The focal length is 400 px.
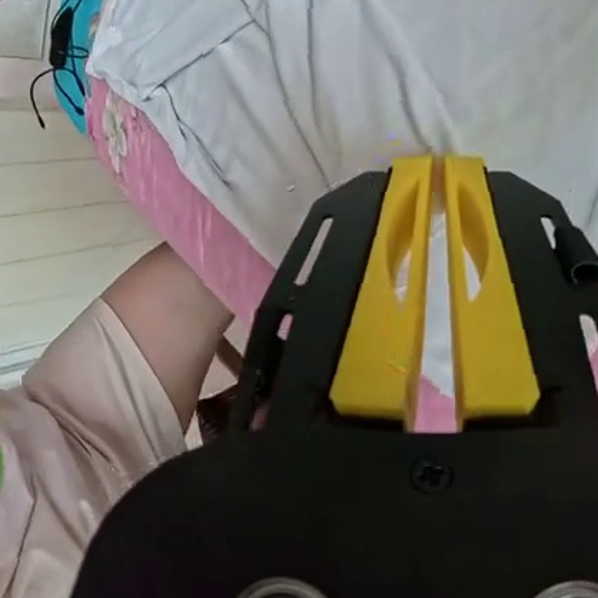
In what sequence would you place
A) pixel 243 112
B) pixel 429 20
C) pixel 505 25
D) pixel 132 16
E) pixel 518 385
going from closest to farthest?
pixel 518 385
pixel 505 25
pixel 429 20
pixel 243 112
pixel 132 16

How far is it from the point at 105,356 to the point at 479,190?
0.529 m

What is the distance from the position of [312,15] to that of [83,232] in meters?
1.507

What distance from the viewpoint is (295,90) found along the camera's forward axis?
221 mm

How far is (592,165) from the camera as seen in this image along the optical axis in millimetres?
122

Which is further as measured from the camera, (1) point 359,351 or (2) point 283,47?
(2) point 283,47

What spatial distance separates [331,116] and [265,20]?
89mm

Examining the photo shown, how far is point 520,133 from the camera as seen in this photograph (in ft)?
0.458

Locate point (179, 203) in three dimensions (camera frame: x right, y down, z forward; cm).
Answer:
(-12.9, -9.2, 42.1)

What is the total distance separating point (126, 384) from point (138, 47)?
15.28 inches

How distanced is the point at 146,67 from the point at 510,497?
43.7 centimetres

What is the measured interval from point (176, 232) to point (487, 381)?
43.9cm

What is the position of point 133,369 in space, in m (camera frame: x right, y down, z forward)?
(-0.212, 0.098, 0.522)

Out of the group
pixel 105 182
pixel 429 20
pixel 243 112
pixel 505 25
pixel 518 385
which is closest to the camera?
pixel 518 385

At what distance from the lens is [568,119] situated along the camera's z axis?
0.122m

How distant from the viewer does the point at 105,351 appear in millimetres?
518

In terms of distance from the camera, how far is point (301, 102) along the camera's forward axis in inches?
8.70

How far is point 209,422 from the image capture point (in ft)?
2.228

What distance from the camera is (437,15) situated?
14.9 centimetres

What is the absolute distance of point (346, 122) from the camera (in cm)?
20.3

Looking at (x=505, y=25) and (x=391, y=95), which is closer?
(x=505, y=25)

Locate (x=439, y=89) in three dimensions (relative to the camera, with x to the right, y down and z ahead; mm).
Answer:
(63, -96, 160)

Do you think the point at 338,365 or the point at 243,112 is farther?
the point at 243,112
